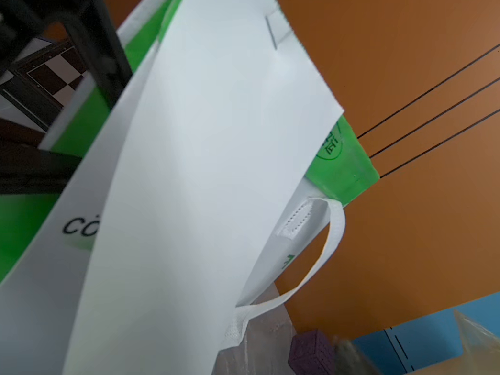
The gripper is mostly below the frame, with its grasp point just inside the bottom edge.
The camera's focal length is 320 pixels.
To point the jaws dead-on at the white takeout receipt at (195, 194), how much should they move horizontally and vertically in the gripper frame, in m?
0.009 metres left; 0.038 metres up
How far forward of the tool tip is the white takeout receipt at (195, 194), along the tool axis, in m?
around 0.025 metres
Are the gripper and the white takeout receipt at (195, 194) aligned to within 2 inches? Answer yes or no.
yes
